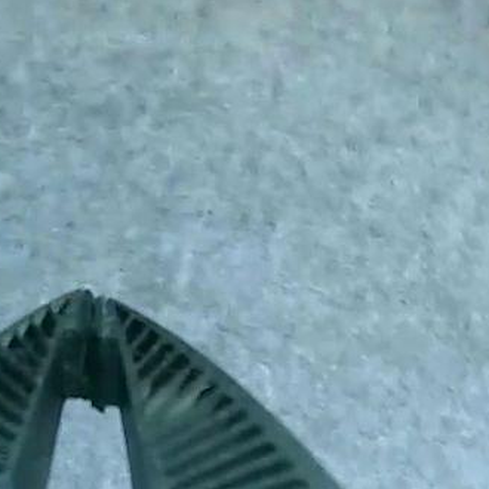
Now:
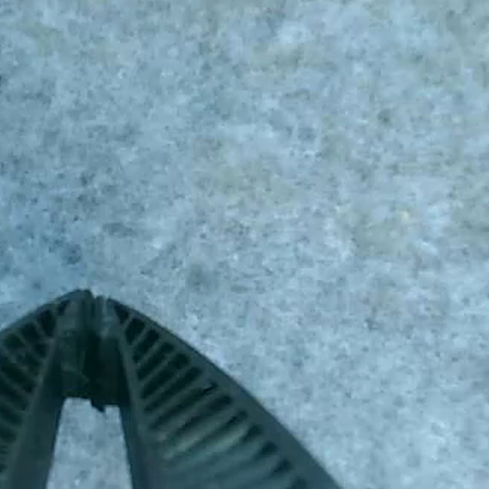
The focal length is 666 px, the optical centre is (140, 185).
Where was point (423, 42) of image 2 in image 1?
[95, 174]
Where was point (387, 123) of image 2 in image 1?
[78, 229]
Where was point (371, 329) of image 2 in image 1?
hidden
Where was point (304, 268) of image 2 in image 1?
hidden
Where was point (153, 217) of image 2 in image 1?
out of view
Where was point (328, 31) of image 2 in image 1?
[31, 175]
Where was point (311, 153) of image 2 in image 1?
[29, 256]
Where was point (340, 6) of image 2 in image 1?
[38, 157]
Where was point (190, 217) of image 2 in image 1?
out of view
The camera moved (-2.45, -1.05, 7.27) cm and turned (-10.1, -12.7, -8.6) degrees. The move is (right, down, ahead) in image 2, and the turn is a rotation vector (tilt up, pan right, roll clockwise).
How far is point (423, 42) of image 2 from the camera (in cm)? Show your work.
Same point in image 1: (95, 174)
Lens distortion: small
Without the rotation = (95, 174) rotated by (10.1, 12.7, 8.6) degrees = (255, 59)
Parallax in x = 255 - 423 = -168 px
Pixels from centre = 255 - 140 = 115 px
Depth = (focal length × move right - pixels from centre × move ahead) / parallax = (666 × (-2.45) - 115 × 7.27) / (-168) = (-1631.7 - 836.05) / (-168) = -2467.75 / (-168) = 14.7 cm
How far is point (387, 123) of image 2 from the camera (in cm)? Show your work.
Same point in image 1: (78, 229)
Lens distortion: small
Without the rotation = (78, 229) rotated by (10.1, 12.7, 8.6) degrees = (229, 112)
Parallax in x = 229 - 387 = -158 px
Pixels from centre = 229 - 140 = 89 px
Depth = (focal length × move right - pixels from centre × move ahead) / parallax = (666 × (-2.45) - 89 × 7.27) / (-158) = (-1631.7 - 647.03) / (-158) = -2278.73 / (-158) = 14.4 cm
